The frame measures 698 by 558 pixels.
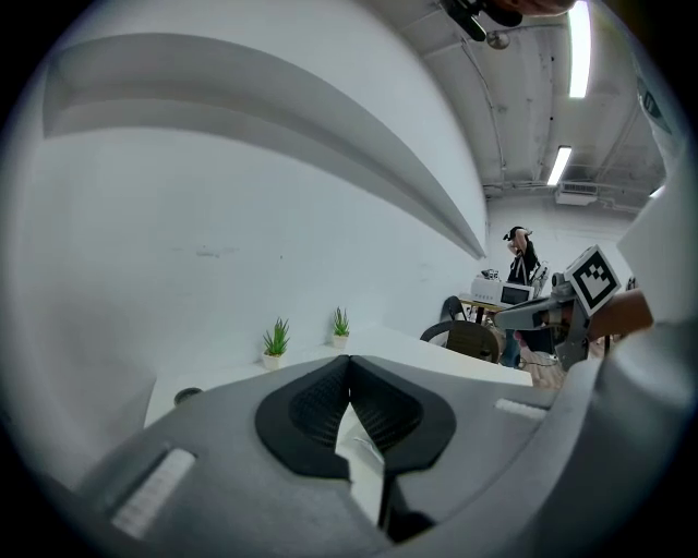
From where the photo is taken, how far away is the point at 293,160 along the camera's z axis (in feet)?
1.320

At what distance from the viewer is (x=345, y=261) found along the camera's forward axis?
1.860 feet

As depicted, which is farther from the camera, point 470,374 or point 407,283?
point 407,283

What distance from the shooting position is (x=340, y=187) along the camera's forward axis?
0.524m

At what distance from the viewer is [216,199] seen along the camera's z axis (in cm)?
29.4

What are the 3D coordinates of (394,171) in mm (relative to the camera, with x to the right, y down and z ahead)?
(216, -504, 693)

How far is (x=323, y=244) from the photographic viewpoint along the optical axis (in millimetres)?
501

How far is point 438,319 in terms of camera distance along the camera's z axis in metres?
1.410

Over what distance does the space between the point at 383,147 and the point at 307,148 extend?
0.296 m

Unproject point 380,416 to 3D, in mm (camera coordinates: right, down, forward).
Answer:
(17, 77, 74)

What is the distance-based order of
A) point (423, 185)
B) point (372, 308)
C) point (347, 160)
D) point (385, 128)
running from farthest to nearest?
1. point (423, 185)
2. point (372, 308)
3. point (347, 160)
4. point (385, 128)

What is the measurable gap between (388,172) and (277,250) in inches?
24.89

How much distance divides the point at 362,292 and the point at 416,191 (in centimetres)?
69.3

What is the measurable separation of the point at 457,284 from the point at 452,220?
884 mm

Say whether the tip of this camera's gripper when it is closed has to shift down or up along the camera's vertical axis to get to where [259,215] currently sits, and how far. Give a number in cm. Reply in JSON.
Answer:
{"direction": "up", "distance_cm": 20.7}

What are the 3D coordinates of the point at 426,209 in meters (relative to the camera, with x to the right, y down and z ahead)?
(0.525, -0.454, 1.005)

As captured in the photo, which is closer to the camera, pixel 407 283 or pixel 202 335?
pixel 202 335

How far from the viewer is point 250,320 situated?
0.375 m

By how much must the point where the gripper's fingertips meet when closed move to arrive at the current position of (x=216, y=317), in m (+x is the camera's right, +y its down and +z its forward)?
(-0.318, 0.042, 0.209)

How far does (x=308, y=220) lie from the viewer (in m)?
0.459

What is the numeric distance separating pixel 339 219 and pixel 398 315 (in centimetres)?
59.7

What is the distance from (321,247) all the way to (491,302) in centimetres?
186.8

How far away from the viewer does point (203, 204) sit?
27.7 centimetres

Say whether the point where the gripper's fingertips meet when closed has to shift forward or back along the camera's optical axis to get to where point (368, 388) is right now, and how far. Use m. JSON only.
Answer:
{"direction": "back", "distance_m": 0.025}

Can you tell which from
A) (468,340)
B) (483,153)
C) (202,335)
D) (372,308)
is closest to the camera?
(202,335)

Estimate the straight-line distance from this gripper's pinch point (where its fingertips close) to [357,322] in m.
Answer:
0.545
